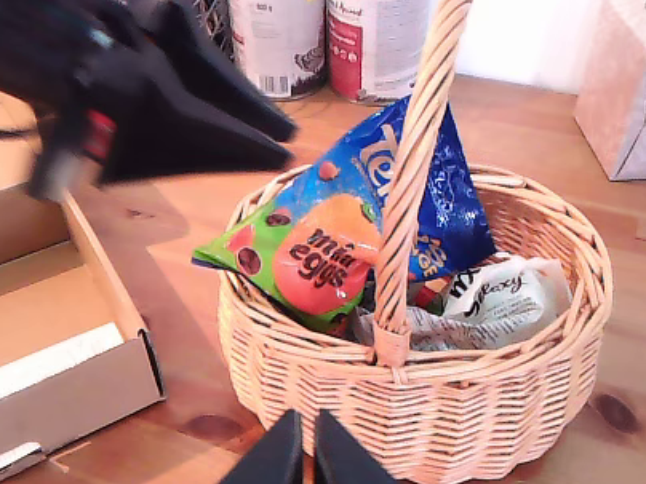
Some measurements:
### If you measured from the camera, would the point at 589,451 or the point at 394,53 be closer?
The point at 589,451.

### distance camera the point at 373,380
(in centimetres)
Approx. 32.9 cm.

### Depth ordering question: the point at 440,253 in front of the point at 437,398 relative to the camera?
No.

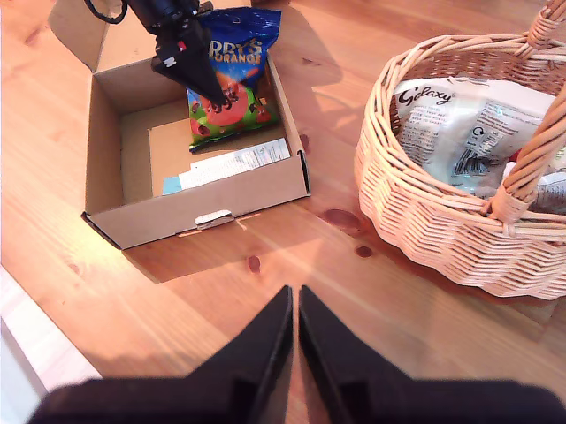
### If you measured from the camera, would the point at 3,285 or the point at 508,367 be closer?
The point at 508,367.

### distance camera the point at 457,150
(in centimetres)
Approx. 30.3 cm.

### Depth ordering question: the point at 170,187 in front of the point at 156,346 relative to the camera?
No.

